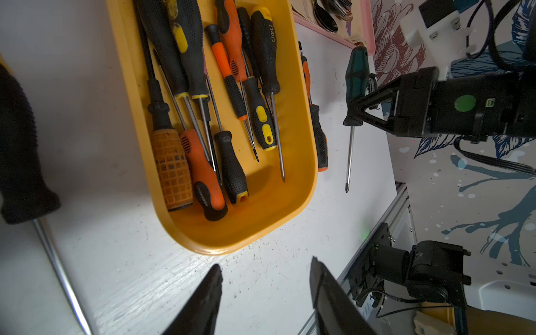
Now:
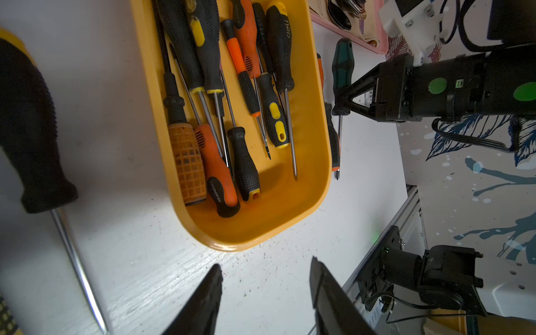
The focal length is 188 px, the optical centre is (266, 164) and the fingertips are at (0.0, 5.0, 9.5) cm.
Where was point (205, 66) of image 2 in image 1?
[190, 72]
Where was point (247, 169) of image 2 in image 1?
[234, 172]
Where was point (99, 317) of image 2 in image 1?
[85, 325]
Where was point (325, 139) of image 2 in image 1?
[311, 140]
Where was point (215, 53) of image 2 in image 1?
[199, 59]
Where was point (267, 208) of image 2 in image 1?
[255, 210]
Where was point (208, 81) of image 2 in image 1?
[193, 86]
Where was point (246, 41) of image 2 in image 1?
[232, 45]
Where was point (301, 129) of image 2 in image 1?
[288, 132]
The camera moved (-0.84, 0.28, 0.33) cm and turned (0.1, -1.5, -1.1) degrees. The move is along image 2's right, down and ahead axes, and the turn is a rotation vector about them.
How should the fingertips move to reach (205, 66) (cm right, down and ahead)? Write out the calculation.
In image 1: (190, 72)
Lens distortion: small
Without the rotation = (190, 72) rotated by (-0.1, 1.5, 1.1) degrees = (197, 72)
Parallax in x = 197 - 205 = -8 px, too small to triangulate
Estimated depth ≈ 16.0 cm
Right of the camera ≈ -5.2 cm
Down from the camera ≈ -7.8 cm
From the fingertips = (right, down, depth) - fingertips = (-5.2, -7.8, 16.0) - (0.0, 5.0, 9.5) = (-5.2, -12.8, 6.5) cm
If I closed now, would that point be between the fingertips? no
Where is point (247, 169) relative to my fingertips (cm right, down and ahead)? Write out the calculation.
In image 1: (234, 172)
Lens distortion: small
Without the rotation = (234, 172) rotated by (-0.1, 1.5, 1.1) degrees = (239, 172)
Parallax in x = 239 - 247 = -8 px, too small to triangulate
Estimated depth ≈ 18.8 cm
Right of the camera = (x - centre x) * depth / focal length = (247 - 266) * 18.8 / 188 = -1.9 cm
Down from the camera = (y - centre y) * depth / focal length = (169 - 164) * 18.8 / 188 = 0.5 cm
From the fingertips = (right, down, depth) - fingertips = (-1.9, 0.5, 18.8) - (0.0, 5.0, 9.5) = (-1.9, -4.5, 9.3) cm
If I closed now, would that point be between the fingertips? no
